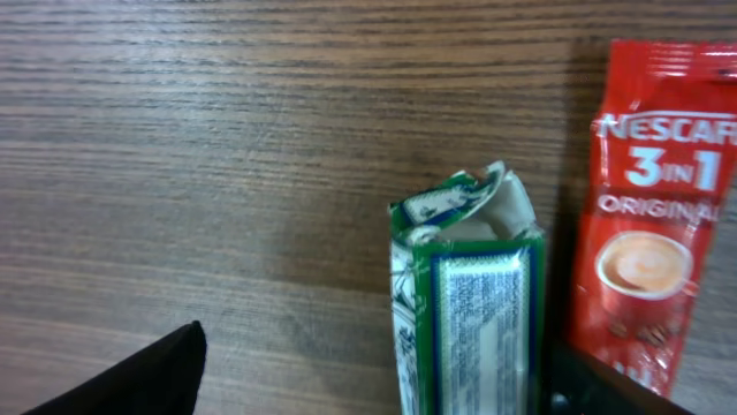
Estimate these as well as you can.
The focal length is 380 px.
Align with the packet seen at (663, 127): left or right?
right
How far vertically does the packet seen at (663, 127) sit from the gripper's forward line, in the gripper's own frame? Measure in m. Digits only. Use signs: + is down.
-0.053
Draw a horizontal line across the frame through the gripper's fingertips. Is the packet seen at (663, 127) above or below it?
above
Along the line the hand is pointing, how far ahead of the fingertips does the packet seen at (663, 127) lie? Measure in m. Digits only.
0.012
